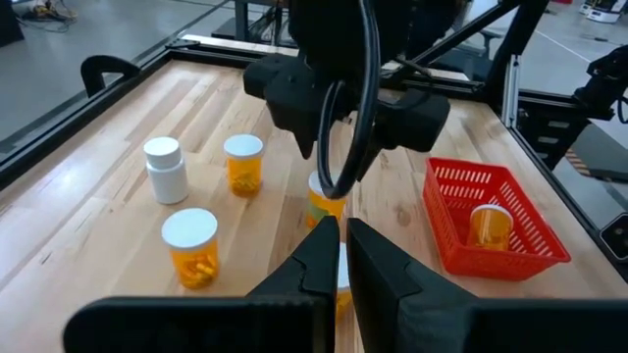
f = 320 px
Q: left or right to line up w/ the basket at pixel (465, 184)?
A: right
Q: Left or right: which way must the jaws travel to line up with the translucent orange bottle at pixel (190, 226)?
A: left
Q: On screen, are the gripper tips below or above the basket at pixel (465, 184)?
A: below
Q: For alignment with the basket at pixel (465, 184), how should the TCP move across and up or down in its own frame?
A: right 18.8 cm, down 9.6 cm
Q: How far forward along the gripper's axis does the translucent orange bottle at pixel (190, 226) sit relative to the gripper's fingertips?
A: 14.1 cm
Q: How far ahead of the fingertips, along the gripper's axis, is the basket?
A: 29.8 cm
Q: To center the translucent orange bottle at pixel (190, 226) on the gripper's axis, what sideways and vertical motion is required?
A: left 11.7 cm, down 7.4 cm
